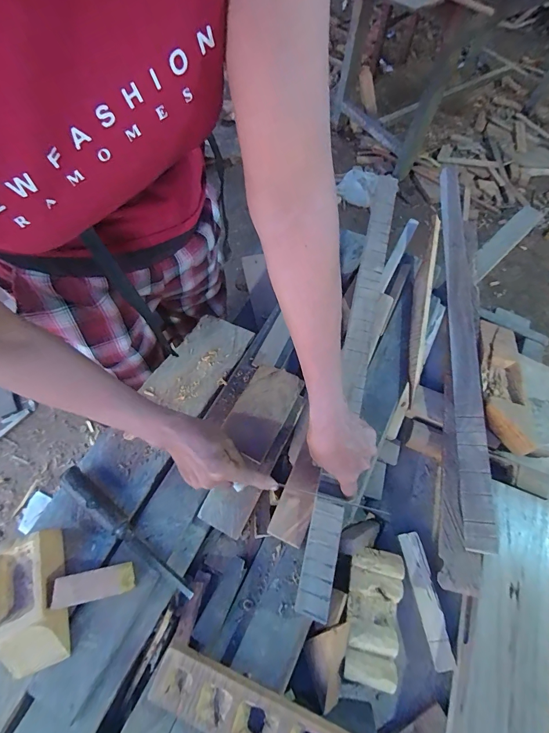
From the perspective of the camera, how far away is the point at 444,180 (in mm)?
829

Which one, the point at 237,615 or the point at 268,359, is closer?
the point at 237,615

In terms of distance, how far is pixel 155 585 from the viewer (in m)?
0.449

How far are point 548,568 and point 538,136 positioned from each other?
263.1cm

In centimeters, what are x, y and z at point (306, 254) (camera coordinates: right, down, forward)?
(2.7, -9.7, 29.3)

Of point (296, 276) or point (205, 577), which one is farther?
point (205, 577)

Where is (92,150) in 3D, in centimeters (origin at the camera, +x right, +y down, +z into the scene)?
(-11.6, -13.7, 21.6)

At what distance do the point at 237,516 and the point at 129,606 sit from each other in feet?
0.570

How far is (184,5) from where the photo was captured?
0.607 ft

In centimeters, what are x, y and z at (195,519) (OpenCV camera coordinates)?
(-11.2, 21.8, 48.4)

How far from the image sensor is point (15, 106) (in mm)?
174

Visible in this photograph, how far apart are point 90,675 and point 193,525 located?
19.5 centimetres

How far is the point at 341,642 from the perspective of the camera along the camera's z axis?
16.93 inches

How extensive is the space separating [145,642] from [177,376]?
0.365 metres

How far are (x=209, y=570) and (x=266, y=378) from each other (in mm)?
291

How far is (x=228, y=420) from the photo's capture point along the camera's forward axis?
50.6 cm

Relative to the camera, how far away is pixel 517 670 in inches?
16.71

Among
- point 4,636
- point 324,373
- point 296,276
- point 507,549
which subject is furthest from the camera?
point 507,549

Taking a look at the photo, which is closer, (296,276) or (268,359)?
(296,276)

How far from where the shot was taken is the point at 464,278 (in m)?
0.669

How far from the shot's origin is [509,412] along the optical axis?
53.3 centimetres

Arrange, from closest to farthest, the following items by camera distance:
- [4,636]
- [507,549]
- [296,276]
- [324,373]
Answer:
[296,276] → [324,373] → [4,636] → [507,549]

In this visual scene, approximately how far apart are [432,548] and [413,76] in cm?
214.1
